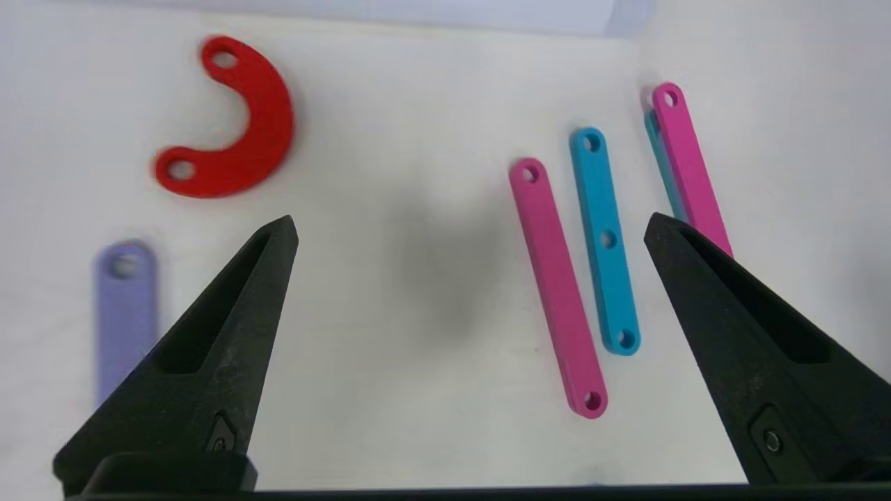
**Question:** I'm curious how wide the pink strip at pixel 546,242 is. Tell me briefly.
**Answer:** I'd put it at 1.8cm.

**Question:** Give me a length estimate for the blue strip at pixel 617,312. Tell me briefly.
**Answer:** It comes to about 11.4cm.

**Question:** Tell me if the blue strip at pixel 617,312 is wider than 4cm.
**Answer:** no

